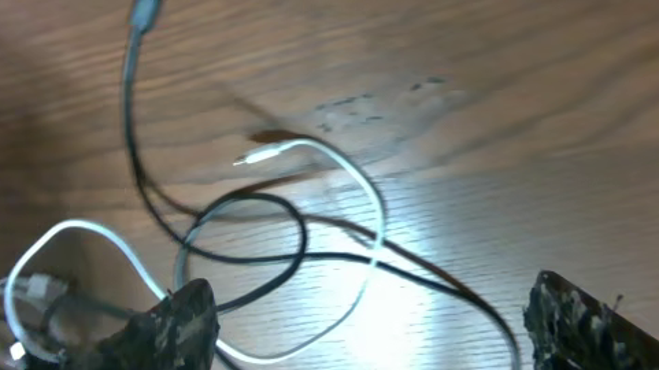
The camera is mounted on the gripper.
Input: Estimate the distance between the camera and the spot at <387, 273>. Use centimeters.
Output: 27.7 cm
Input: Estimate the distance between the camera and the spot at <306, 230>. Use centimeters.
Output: 27.8 cm
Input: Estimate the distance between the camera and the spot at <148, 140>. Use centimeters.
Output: 27.9 cm
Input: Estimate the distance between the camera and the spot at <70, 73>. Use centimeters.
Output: 27.4 cm
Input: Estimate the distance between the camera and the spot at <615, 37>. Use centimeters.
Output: 20.1 cm
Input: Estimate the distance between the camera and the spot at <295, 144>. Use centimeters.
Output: 25.9 cm
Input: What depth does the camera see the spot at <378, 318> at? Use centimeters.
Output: 29.0 cm
